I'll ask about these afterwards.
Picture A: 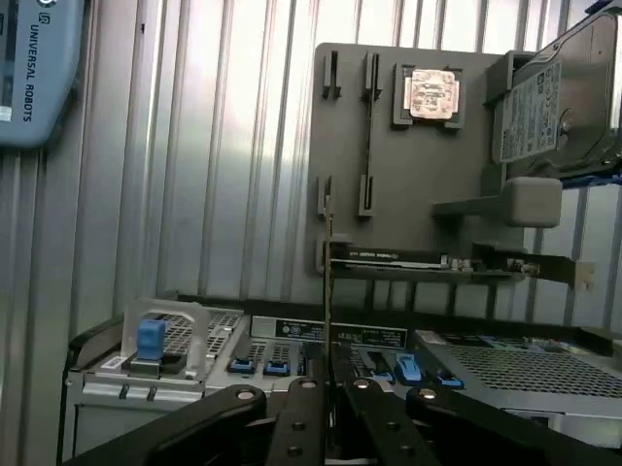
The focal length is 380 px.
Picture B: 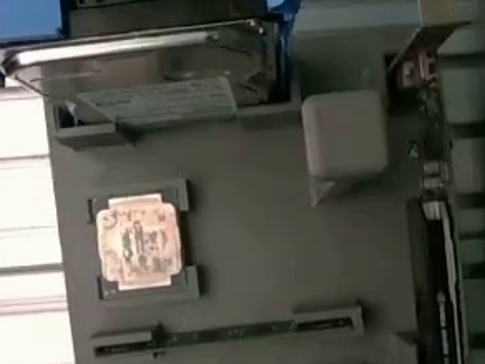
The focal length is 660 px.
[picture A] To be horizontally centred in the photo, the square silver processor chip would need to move left.
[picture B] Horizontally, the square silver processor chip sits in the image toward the left.
